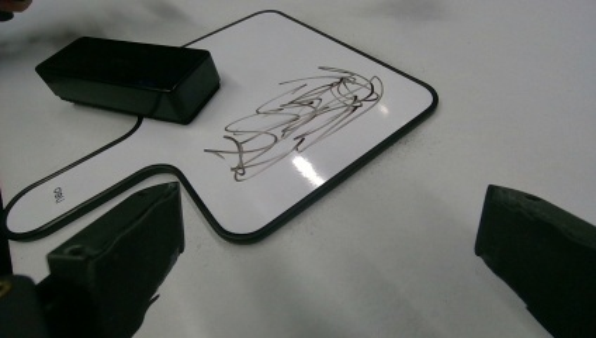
[request] Looking at this picture, how long is the black eraser block located at <153, 80>?
Options: 75 millimetres | 130 millimetres | 388 millimetres | 224 millimetres
[reply] 130 millimetres
